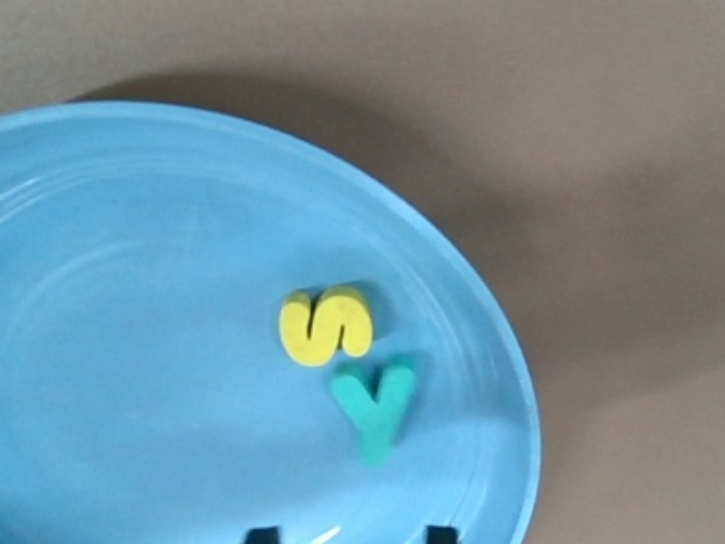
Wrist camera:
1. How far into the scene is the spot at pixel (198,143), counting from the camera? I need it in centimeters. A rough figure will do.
roughly 17 cm
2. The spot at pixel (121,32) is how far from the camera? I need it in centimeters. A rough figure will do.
roughly 17 cm
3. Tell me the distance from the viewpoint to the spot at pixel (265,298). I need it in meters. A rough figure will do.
roughly 0.20 m
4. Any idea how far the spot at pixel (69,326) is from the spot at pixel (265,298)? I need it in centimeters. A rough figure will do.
roughly 6 cm
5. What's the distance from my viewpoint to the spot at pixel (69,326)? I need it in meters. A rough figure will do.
roughly 0.20 m
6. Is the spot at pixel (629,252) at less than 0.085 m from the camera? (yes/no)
no
